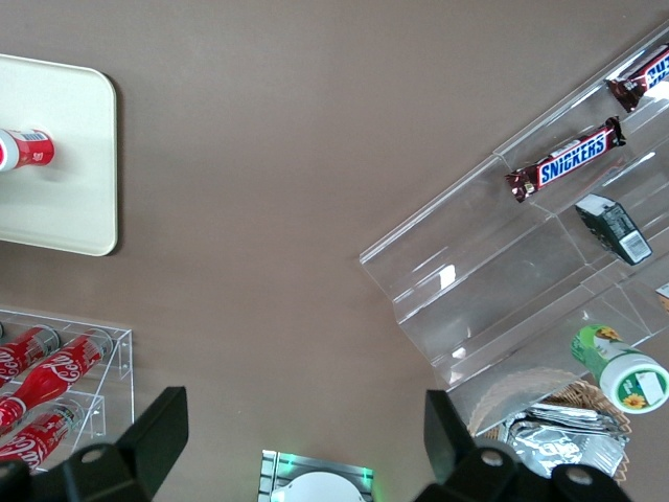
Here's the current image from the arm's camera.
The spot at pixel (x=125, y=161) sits 585 mm from the camera.
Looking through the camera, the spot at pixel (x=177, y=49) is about 535 mm away.
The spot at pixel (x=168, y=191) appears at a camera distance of 595 mm.
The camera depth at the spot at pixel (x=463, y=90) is 527 mm.
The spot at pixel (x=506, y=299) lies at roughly 606 mm from the camera.
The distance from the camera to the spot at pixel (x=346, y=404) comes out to 682 mm.
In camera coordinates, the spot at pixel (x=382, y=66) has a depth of 523 mm.
